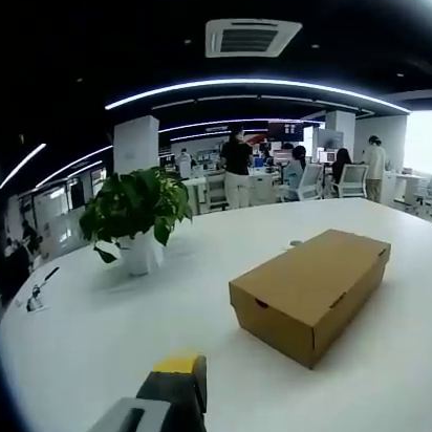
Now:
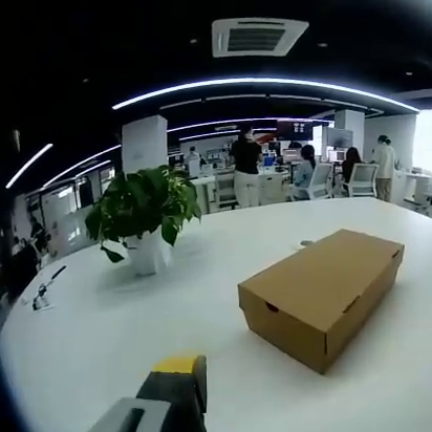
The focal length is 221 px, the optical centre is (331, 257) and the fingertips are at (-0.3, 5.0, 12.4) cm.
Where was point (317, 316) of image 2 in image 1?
[305, 312]
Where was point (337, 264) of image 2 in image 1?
[324, 263]
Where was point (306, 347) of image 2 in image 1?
[295, 343]
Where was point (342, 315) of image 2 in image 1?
[329, 310]
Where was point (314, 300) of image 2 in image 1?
[302, 297]
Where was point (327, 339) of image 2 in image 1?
[315, 333]
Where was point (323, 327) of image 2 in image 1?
[310, 322]
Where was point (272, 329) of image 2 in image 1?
[261, 325]
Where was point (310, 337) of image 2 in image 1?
[299, 332]
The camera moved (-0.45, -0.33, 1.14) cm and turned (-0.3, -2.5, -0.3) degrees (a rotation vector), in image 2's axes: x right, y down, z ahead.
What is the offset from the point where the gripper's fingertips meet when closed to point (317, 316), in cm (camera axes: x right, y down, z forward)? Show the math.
Match in image 1: (305, 312)
Lens distortion: small
Without the rotation = (305, 312) rotated by (0.3, 2.5, 0.3) degrees = (314, 310)
Disparity in y = 310 - 316 = -6 px, too small to triangulate
Depth ≈ 25.2 cm
Right of the camera ≈ -1.6 cm
Down from the camera ≈ 6.9 cm
From the fingertips = (right, down, depth) - fingertips = (-1.6, 6.9, 25.2) - (-0.3, 5.0, 12.4) = (-1.3, 1.9, 12.8) cm
Is that point where the fingertips would close? no
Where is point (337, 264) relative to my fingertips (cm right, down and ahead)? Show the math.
Match in image 1: (324, 263)
Lens distortion: small
Without the rotation = (324, 263) rotated by (0.3, 2.5, 0.3) degrees = (334, 262)
Disparity in x = 334 - 337 = -3 px, too small to triangulate
Depth ≈ 36.6 cm
Right of the camera = (x - centre x) × depth / focal length = (337 - 331) × 36.6 / 221 = 1.0 cm
Down from the camera = (y - centre y) × depth / focal length = (264 - 257) × 36.6 / 221 = 1.2 cm
From the fingertips = (right, down, depth) - fingertips = (1.0, 1.2, 36.6) - (-0.3, 5.0, 12.4) = (1.3, -3.8, 24.2) cm
Is that point where the fingertips would close? no
